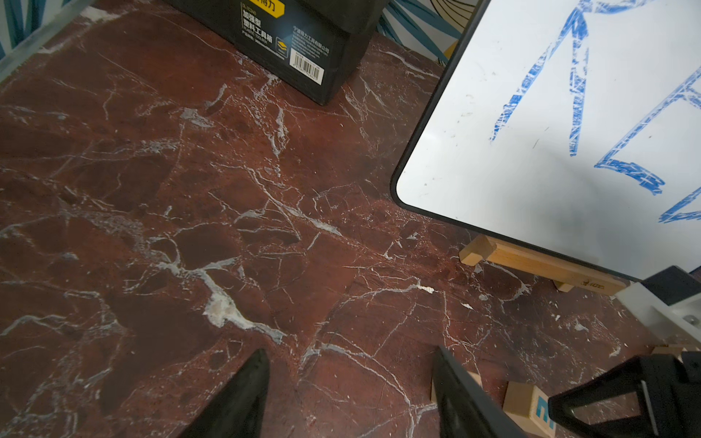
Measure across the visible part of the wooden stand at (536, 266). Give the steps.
Actual size ≈ 18.9 cm
Edge pixels: (465, 247), (619, 290)
Apparent size = sqrt((619 - 465)^2 + (290 - 247)^2) = 160 px
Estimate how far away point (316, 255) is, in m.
0.239
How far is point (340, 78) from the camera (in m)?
0.304
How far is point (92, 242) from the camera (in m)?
0.185
